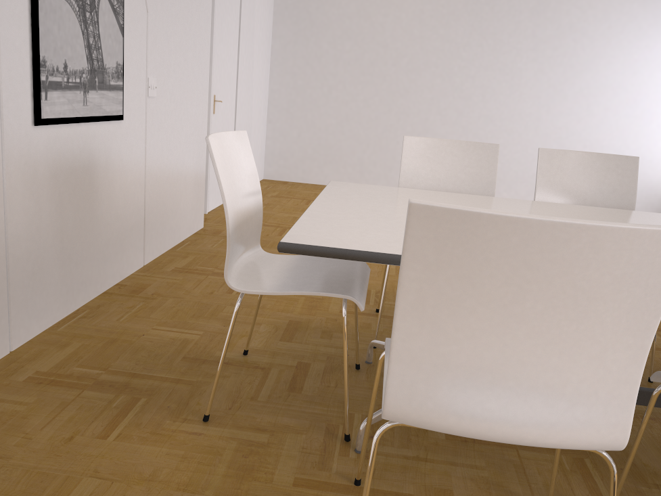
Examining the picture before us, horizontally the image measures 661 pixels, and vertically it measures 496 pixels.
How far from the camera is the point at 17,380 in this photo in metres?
2.16

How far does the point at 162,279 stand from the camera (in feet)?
11.1

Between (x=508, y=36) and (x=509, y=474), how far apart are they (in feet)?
20.0

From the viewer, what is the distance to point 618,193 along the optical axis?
2.90 meters

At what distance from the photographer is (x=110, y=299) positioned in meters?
3.02

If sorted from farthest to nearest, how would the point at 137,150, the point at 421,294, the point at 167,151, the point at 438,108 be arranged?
1. the point at 438,108
2. the point at 167,151
3. the point at 137,150
4. the point at 421,294

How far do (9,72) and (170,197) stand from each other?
1793 millimetres

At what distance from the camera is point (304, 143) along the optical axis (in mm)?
7423

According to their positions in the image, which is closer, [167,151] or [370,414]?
[370,414]

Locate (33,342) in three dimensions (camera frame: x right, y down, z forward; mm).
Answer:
(-1224, 390, 2469)

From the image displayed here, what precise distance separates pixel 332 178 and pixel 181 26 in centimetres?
387

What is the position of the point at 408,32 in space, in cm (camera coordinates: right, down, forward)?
(92, -253, 699)

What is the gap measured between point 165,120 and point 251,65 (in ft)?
9.48

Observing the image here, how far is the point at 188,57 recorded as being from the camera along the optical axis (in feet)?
13.0

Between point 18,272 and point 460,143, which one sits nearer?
point 18,272

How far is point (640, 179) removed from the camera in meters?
7.10

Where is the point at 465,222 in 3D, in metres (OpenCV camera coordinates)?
(0.23, -0.04, 1.00)

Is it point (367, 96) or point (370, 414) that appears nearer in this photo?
point (370, 414)

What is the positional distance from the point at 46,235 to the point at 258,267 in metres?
1.01

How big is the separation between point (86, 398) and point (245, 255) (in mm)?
739

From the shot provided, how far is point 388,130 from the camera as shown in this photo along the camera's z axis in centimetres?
728

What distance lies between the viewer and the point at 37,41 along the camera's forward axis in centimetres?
229

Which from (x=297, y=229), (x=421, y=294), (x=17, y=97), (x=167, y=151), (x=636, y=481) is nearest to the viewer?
(x=421, y=294)
